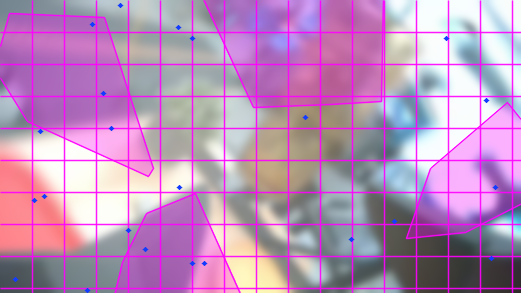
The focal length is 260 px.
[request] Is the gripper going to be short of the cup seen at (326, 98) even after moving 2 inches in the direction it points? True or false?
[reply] True
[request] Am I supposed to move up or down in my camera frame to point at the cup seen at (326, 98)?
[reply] Up
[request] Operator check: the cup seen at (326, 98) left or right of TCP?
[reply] Right
